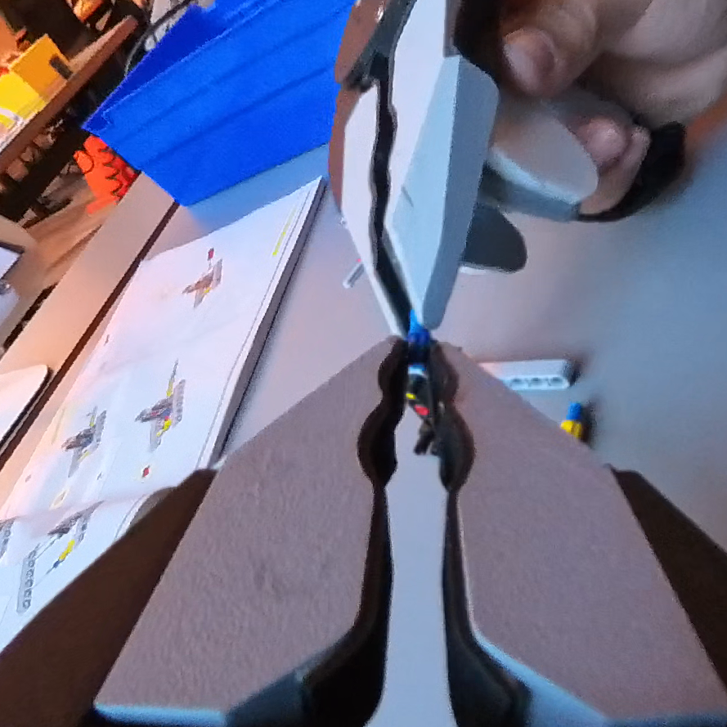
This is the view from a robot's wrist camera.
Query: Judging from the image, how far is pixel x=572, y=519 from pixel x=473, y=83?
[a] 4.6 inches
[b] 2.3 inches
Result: a
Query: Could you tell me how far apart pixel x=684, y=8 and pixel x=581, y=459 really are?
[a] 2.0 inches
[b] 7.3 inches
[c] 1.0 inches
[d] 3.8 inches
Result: b
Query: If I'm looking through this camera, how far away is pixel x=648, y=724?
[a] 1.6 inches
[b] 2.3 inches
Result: b
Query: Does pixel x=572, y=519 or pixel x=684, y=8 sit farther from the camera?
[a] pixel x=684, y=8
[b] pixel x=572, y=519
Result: a
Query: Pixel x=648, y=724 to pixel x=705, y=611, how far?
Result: 0.7 inches
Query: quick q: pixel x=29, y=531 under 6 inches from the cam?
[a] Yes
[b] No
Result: b
